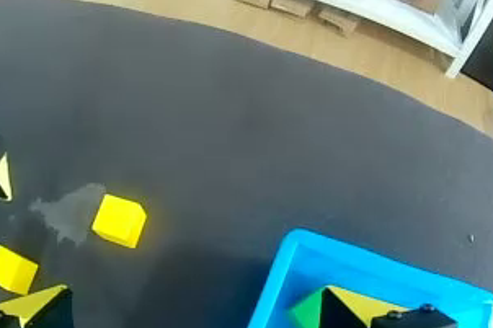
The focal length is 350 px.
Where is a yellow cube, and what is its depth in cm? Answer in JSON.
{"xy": [119, 222], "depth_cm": 25.2}
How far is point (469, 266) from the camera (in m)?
0.242
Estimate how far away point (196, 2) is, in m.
1.474
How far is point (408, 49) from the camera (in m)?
1.277
